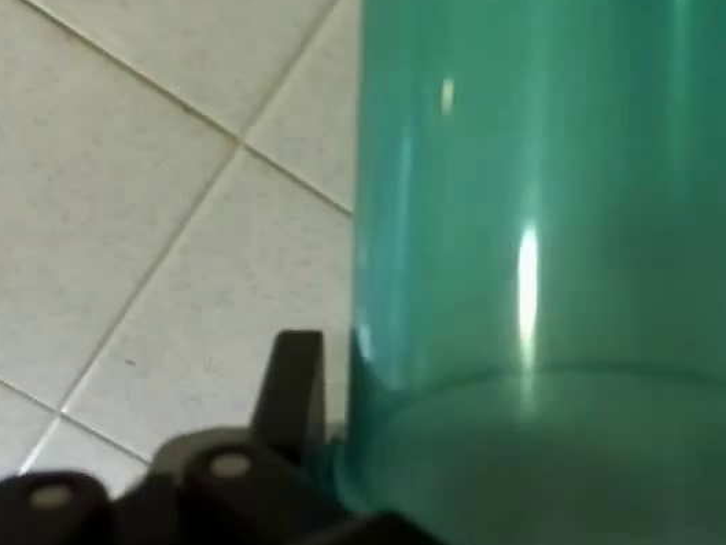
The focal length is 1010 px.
Ranking the surface at (313, 450) and the surface at (131, 36) by depth, the farther comes out as the surface at (131, 36).
In this photo, of the surface at (631, 206) and the surface at (158, 341), the one closer to the camera is the surface at (631, 206).
Looking at the surface at (572, 251) and the surface at (188, 286), the one further back is the surface at (188, 286).
The segment joining the surface at (158, 341) and the surface at (188, 286) has a length of 2.2 centimetres.
Looking through the camera, the surface at (432, 117) is about 13.9 centimetres away.
